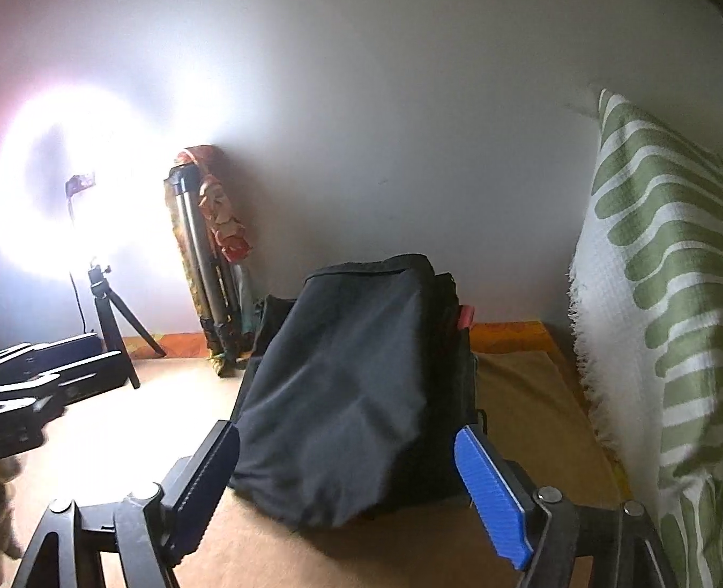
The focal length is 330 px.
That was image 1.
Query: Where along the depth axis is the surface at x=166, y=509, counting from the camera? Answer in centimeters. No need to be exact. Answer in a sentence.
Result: In this image, the depth of the surface at x=166, y=509 is roughly 6 cm.
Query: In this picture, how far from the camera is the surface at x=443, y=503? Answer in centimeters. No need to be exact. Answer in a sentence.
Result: The camera sees the surface at x=443, y=503 at a depth of 27 cm.
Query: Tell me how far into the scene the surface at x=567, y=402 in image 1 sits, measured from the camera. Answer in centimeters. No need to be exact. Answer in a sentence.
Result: The surface at x=567, y=402 in image 1 has a depth from the camera of 36 cm.
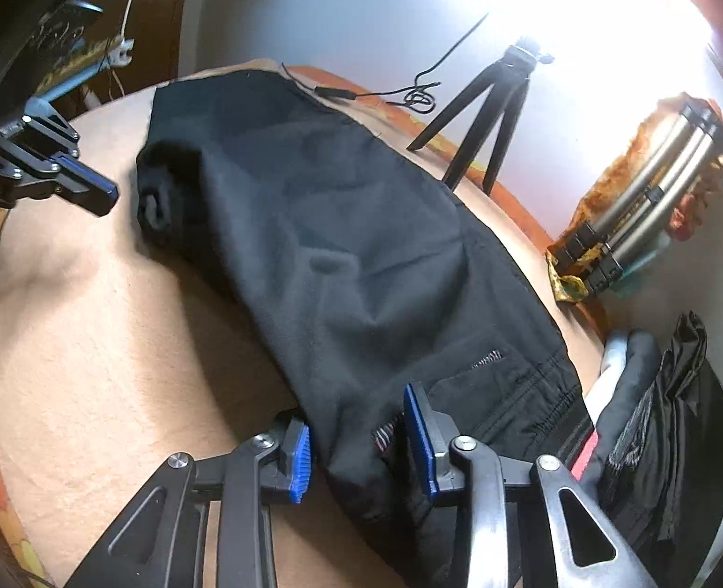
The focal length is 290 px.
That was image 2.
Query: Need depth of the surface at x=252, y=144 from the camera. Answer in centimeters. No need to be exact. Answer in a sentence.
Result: Seen from the camera, the surface at x=252, y=144 lies at a depth of 21 cm.
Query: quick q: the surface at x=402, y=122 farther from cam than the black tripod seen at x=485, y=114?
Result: Yes
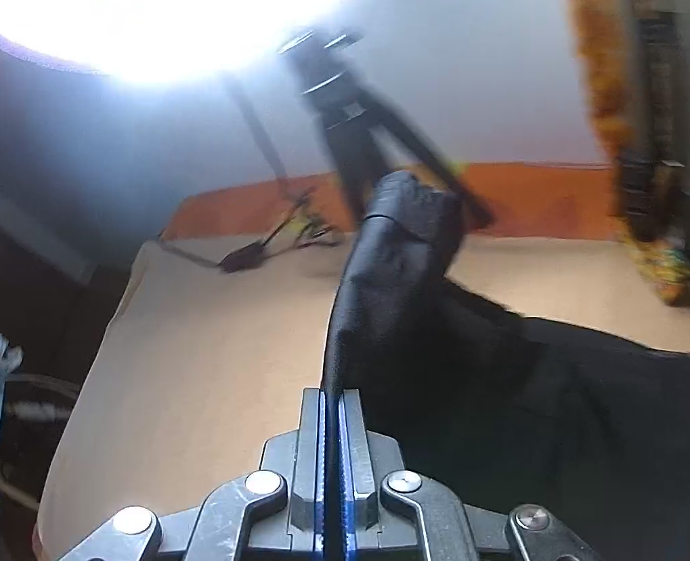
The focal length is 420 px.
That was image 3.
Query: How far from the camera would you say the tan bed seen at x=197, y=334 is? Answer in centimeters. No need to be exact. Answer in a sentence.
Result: The tan bed seen at x=197, y=334 appears at a camera distance of 42 cm.
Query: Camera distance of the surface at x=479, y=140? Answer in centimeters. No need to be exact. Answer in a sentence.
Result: In this image, the depth of the surface at x=479, y=140 is roughly 32 cm.
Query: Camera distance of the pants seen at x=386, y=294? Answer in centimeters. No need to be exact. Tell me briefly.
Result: The pants seen at x=386, y=294 sit 13 cm from the camera.
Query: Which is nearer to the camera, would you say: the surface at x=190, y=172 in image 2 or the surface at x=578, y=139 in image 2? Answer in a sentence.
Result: The surface at x=190, y=172 in image 2 and the surface at x=578, y=139 in image 2 differ in depth, and the closer of them is the surface at x=190, y=172 in image 2.
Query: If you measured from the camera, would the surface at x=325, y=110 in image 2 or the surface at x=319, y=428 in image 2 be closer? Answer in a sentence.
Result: Measured from the camera, the closer of the surface at x=325, y=110 in image 2 and the surface at x=319, y=428 in image 2 is the surface at x=319, y=428 in image 2.
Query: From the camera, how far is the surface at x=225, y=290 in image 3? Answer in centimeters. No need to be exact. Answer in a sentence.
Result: The distance between the camera and the surface at x=225, y=290 in image 3 comes out to 43 cm.
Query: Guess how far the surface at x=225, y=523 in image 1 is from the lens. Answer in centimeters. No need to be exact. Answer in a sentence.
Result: Seen from the camera, the surface at x=225, y=523 in image 1 lies at a depth of 25 cm.
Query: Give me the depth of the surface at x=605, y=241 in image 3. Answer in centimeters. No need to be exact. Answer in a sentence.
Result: The distance from the camera to the surface at x=605, y=241 in image 3 is 25 cm.
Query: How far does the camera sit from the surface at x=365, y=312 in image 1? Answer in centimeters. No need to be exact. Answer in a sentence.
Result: The depth at the surface at x=365, y=312 in image 1 is 30 cm.
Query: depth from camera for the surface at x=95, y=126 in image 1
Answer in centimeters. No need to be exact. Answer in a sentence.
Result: Seen from the camera, the surface at x=95, y=126 in image 1 lies at a depth of 36 cm.
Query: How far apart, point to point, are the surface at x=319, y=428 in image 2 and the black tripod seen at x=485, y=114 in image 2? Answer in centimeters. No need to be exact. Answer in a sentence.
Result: distance from the surface at x=319, y=428 in image 2 to the black tripod seen at x=485, y=114 in image 2 is roughly 28 cm
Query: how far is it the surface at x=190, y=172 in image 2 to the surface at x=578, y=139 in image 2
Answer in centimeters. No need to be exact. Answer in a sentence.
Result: Measured point to point, the surface at x=190, y=172 in image 2 and the surface at x=578, y=139 in image 2 are 39 cm apart.
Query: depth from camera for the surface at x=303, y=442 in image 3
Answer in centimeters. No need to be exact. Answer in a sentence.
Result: The estimated depth of the surface at x=303, y=442 in image 3 from the camera is 9 cm.
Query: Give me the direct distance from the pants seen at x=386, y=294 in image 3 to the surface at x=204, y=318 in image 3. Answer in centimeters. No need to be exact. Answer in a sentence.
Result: The real-world distance between the pants seen at x=386, y=294 in image 3 and the surface at x=204, y=318 in image 3 is approximately 34 cm.
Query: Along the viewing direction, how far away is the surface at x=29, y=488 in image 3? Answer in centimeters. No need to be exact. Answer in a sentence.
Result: The distance between the camera and the surface at x=29, y=488 in image 3 comes out to 104 cm.
